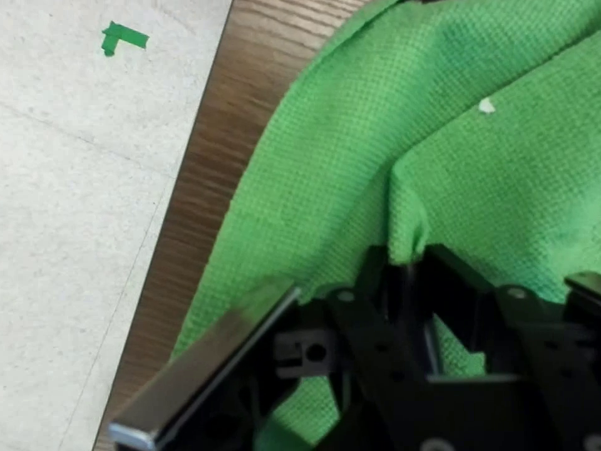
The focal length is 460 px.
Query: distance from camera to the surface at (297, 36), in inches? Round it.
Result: 6 in.
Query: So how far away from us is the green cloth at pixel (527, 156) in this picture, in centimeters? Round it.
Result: 15 cm.
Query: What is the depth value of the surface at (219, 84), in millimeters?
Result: 166 mm.
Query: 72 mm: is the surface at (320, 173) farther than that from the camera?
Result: Yes.
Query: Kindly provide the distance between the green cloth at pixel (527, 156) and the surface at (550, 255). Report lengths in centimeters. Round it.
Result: 3 cm.
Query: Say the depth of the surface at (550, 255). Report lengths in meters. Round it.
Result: 0.15 m.
